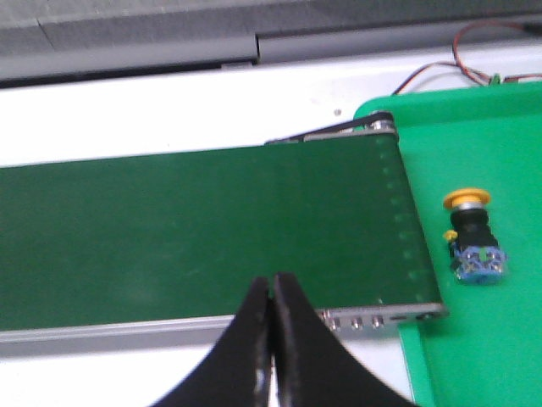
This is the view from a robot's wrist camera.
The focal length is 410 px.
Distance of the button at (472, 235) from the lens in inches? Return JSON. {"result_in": 12.0}
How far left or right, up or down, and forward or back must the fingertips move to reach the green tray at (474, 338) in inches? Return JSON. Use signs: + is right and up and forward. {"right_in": 5.7, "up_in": -5.1, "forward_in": 5.6}
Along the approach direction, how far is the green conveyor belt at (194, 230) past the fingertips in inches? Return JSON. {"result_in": 6.5}
